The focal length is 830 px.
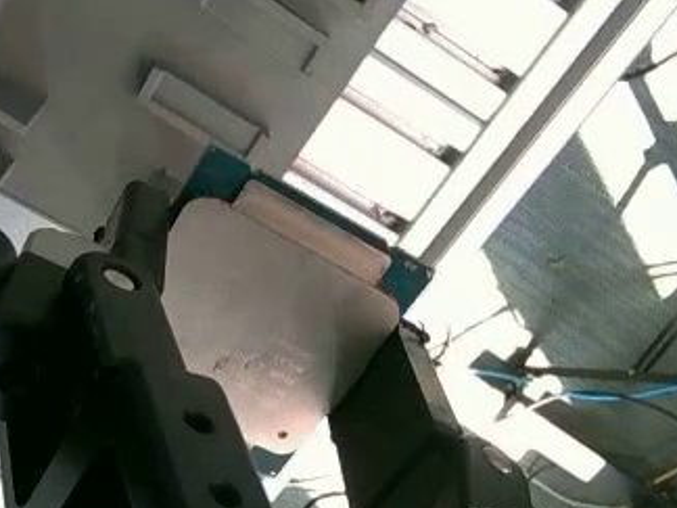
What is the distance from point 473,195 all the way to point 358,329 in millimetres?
272

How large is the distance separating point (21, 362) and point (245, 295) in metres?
0.045

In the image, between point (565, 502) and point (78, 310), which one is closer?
point (78, 310)

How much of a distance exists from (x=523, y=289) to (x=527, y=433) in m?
0.247

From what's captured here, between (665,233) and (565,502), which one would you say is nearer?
(665,233)

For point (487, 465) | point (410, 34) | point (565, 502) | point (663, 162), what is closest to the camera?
point (487, 465)

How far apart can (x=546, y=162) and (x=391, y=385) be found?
0.284m

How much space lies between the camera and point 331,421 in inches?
5.89

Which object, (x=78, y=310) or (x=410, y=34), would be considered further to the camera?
(x=410, y=34)

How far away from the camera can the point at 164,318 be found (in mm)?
101

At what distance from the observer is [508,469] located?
0.396 ft

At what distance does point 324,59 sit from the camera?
361mm

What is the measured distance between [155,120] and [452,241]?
15.3 cm

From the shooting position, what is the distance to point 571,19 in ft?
1.241

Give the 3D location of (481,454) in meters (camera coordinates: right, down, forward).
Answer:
(0.020, 0.029, 0.120)

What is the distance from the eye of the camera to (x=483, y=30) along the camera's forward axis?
0.376m

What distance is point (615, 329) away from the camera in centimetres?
143.7

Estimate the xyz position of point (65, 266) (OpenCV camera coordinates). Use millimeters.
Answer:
(-38, 2, 113)

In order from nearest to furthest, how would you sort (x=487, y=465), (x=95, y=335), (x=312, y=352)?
(x=95, y=335), (x=487, y=465), (x=312, y=352)

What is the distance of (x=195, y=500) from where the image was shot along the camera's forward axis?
72 mm

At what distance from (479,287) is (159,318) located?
1304 mm

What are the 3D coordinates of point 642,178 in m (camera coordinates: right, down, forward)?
(0.451, -0.109, 1.337)

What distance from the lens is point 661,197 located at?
1.353 meters
